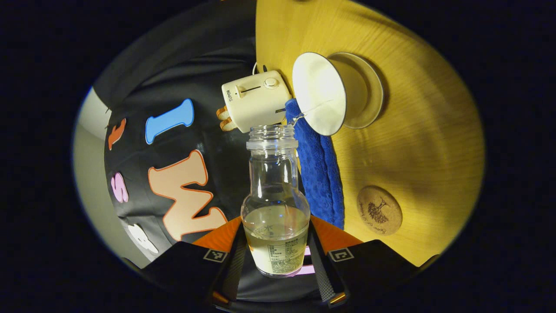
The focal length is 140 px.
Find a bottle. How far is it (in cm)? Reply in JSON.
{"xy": [275, 212], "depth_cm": 9.2}
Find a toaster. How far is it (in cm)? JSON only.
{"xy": [255, 101], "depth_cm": 28.1}
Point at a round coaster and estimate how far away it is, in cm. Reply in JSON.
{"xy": [379, 210], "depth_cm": 14.3}
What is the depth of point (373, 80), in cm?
9.0
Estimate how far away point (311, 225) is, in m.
0.111
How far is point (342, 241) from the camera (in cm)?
7.5
